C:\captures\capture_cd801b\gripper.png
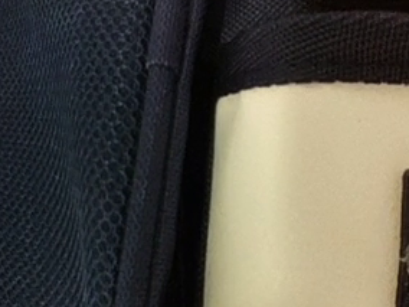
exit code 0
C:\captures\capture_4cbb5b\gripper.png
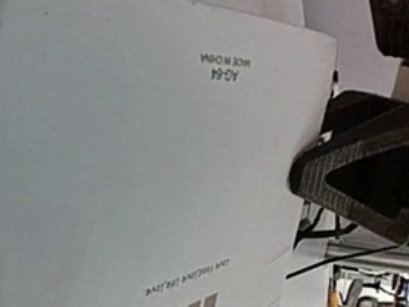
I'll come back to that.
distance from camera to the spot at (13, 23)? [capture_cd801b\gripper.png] That's 4.1 in.
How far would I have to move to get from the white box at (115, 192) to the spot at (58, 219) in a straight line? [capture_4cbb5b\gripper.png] Straight line: 0.8 in.
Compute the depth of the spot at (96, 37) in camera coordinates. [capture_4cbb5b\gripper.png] The spot at (96, 37) sits about 4.6 in away.
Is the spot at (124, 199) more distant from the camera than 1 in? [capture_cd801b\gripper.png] yes
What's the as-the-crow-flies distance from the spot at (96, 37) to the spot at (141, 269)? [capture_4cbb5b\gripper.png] I'd say 2.9 in.
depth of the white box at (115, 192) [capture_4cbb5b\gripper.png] About 5.4 in from the camera.
